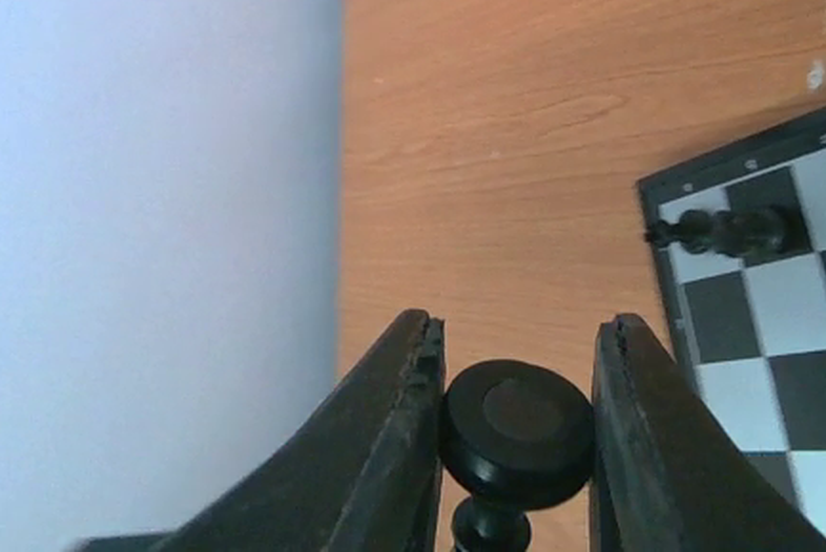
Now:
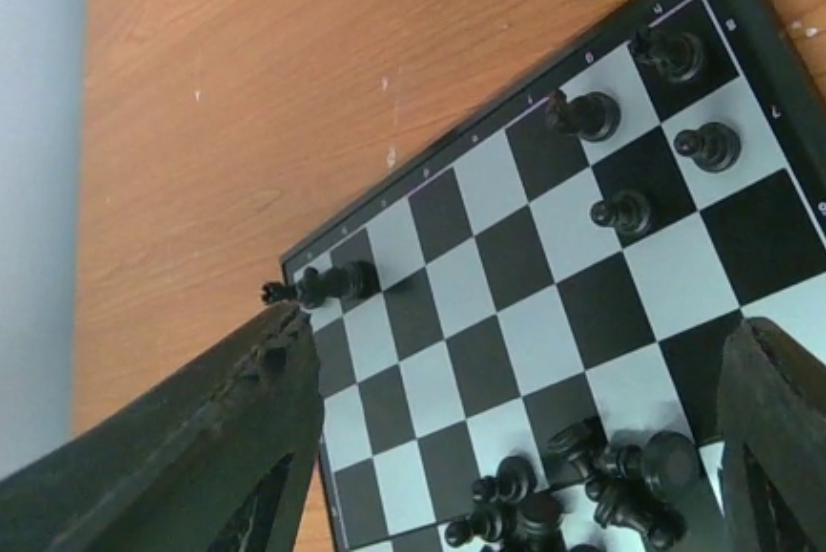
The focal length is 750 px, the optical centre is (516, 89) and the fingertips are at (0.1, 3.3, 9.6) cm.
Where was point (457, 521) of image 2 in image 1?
out of view
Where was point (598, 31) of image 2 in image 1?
out of view
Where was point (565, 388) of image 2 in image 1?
out of view
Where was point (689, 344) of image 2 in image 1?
out of view
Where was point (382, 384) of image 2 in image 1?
[811, 369]
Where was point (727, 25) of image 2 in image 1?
out of view
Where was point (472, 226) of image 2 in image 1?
out of view
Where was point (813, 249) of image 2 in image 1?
out of view
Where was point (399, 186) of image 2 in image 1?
out of view
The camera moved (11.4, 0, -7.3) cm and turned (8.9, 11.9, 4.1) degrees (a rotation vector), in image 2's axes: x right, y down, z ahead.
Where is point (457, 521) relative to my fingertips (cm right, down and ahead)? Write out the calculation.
Match in image 1: out of view, so can't triangulate
Depth ~ 26.0 cm
Right of the camera = (x - centre x) * depth / focal length = (457 - 516) * 26.0 / 750 = -2.0 cm
Down from the camera = (y - centre y) * depth / focal length = (521 - 89) * 26.0 / 750 = 15.0 cm
From the fingertips = (right, down, depth) - fingertips = (-2.0, 15.0, 26.0) - (0.1, 3.3, 9.6) = (-2.1, 11.7, 16.4) cm
Between the fingers? no
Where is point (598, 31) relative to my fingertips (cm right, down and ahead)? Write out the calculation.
Match in image 1: out of view, so can't triangulate
Depth ~ 27.2 cm
Right of the camera = (x - centre x) * depth / focal length = (598 - 516) * 27.2 / 750 = 3.0 cm
Down from the camera = (y - centre y) * depth / focal length = (31 - 89) * 27.2 / 750 = -2.1 cm
From the fingertips = (right, down, depth) - fingertips = (3.0, -2.1, 27.2) - (0.1, 3.3, 9.6) = (2.9, -5.4, 17.6) cm
Between the fingers? no
